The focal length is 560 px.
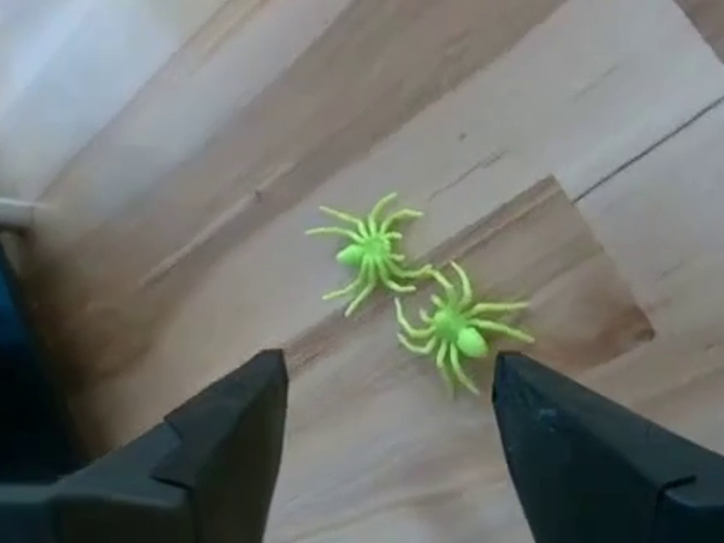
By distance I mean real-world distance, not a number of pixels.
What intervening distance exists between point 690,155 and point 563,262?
0.113 ft

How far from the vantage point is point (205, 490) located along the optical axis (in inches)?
2.32

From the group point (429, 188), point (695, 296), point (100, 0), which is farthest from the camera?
point (100, 0)

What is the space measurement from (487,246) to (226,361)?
0.287ft

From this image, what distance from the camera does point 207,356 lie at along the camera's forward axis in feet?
0.575

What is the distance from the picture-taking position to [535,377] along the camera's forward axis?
0.091 metres

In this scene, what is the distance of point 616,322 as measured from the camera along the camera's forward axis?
0.128 m

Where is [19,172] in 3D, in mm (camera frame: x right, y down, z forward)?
(-133, -38, 212)

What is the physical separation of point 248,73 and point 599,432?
141 mm

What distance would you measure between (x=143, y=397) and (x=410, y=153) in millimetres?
121

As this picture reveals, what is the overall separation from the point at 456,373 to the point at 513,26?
0.086 meters

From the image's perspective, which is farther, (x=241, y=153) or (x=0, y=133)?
(x=0, y=133)

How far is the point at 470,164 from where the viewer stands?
141 mm

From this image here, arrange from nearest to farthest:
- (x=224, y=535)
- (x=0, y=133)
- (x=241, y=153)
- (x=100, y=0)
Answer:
(x=224, y=535)
(x=241, y=153)
(x=100, y=0)
(x=0, y=133)

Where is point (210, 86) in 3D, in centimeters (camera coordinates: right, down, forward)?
(-4.7, -5.8, 17.3)

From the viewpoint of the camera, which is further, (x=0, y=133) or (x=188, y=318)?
(x=0, y=133)

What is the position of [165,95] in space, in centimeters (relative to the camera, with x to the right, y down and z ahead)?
(-6.4, -5.8, 18.1)

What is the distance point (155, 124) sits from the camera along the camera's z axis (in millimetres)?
183

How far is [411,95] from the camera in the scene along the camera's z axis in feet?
0.482

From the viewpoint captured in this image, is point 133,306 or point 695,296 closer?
point 695,296

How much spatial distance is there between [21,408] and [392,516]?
128 millimetres

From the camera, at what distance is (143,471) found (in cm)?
6.0

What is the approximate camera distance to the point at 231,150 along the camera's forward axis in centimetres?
17.1
